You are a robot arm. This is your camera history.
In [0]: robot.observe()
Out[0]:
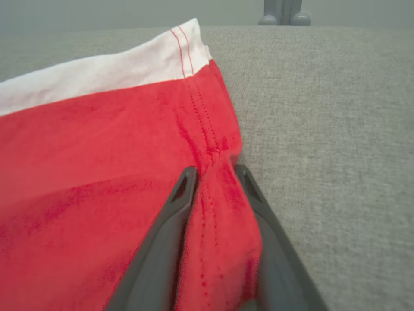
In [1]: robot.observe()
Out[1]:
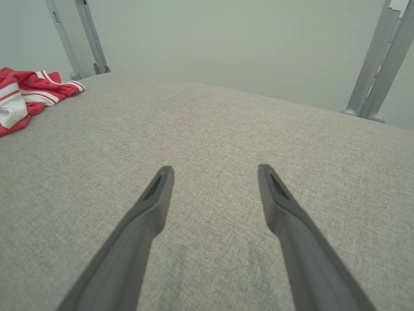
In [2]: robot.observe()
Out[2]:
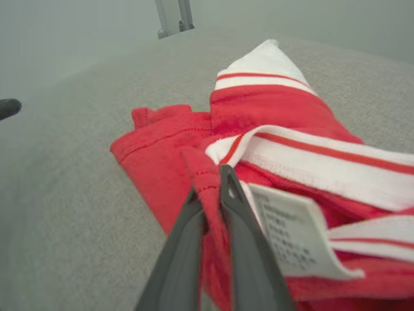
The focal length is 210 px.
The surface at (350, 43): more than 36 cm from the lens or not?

Yes

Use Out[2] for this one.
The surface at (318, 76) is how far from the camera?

23 cm

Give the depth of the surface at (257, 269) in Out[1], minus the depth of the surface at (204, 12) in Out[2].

-70 cm

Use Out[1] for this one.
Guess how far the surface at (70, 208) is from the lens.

18 cm

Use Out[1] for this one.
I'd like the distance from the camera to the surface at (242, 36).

58 cm

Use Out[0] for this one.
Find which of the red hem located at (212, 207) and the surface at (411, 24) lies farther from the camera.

The surface at (411, 24)

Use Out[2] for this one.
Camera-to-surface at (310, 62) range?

27 cm

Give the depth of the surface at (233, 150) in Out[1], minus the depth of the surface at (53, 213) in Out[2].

5 cm

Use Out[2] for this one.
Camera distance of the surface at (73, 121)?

25 cm

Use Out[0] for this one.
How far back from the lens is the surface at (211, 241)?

7 cm

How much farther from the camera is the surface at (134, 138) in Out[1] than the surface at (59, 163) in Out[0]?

14 cm

